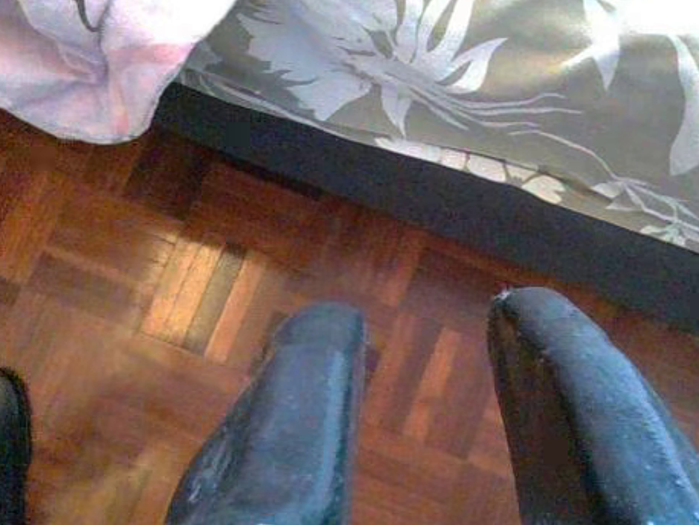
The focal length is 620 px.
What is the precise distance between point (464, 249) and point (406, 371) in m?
0.157

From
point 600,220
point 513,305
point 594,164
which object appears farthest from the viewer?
point 600,220

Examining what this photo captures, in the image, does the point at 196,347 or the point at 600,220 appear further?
the point at 196,347

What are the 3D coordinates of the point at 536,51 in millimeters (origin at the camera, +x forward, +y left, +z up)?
(312, -96, 109)

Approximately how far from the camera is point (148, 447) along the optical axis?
66.3cm

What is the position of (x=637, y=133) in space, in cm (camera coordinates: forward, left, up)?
(34.3, -16.6, 7.5)

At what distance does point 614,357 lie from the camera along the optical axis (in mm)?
70

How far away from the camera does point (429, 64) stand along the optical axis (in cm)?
34.3

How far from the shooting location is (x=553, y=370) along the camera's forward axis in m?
0.070

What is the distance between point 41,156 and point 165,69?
428mm

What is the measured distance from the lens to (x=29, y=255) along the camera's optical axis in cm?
67.8

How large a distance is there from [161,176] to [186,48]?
15.39 inches

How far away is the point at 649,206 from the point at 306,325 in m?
0.392

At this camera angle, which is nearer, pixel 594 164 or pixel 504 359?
pixel 504 359

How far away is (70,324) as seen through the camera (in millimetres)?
673

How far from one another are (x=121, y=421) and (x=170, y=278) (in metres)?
0.162

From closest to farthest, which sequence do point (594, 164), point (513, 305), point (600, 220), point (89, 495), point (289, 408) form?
point (289, 408)
point (513, 305)
point (594, 164)
point (600, 220)
point (89, 495)

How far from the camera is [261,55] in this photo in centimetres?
40.5

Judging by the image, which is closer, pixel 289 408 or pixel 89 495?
pixel 289 408

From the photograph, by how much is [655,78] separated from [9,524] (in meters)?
0.702

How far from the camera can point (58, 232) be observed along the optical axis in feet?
2.238

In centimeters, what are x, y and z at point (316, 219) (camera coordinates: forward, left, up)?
(69.7, 3.7, 4.9)

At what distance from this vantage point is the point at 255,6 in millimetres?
356
